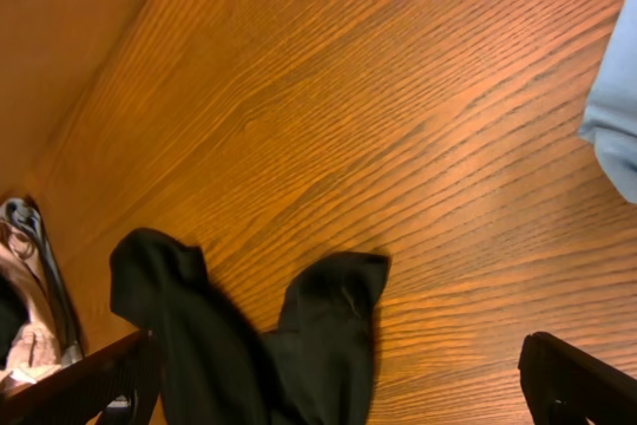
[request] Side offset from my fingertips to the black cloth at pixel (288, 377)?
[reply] left 55 millimetres
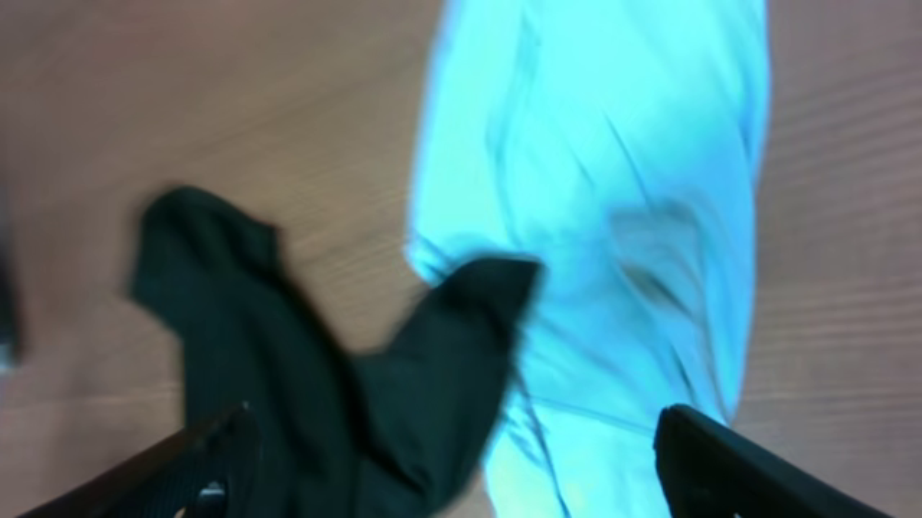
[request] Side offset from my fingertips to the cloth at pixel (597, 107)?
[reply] right 87 millimetres
